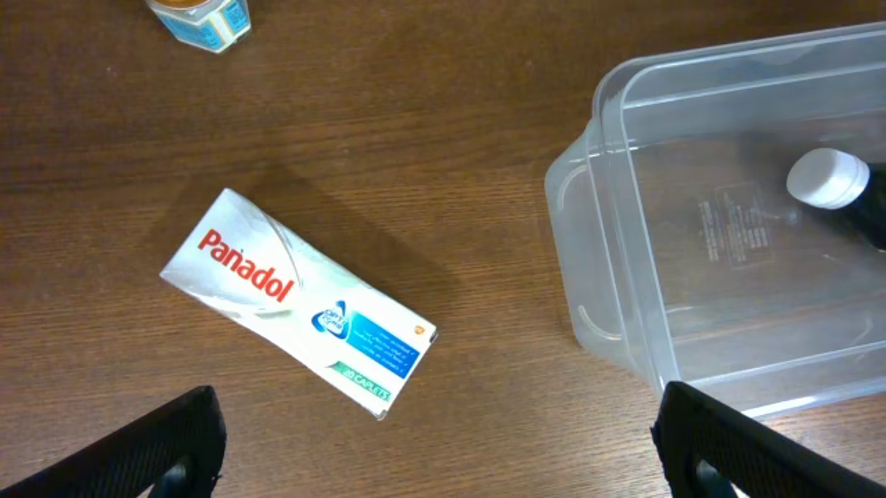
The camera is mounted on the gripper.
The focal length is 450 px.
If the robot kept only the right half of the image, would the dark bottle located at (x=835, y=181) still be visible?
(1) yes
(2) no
1
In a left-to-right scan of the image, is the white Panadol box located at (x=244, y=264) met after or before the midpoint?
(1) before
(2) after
1
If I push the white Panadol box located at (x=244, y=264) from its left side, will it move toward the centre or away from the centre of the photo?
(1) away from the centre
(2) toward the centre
2
